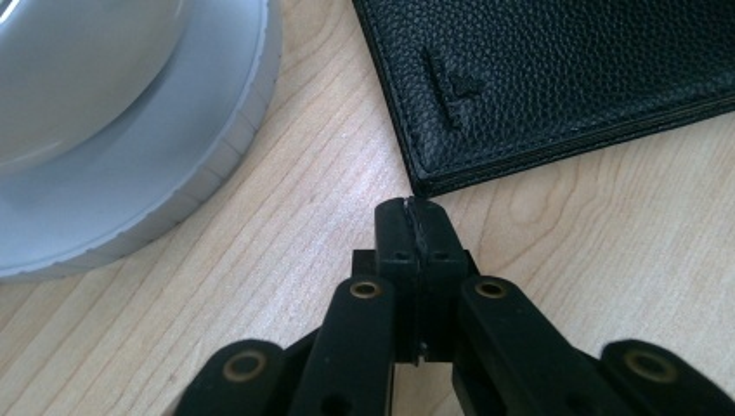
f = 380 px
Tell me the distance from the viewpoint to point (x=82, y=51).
69 mm

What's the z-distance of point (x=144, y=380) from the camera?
113 mm

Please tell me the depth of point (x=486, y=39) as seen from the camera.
125 mm

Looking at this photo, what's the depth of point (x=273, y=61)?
128 mm

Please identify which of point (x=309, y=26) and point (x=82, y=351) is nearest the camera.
point (x=82, y=351)

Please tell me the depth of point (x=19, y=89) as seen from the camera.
65 mm

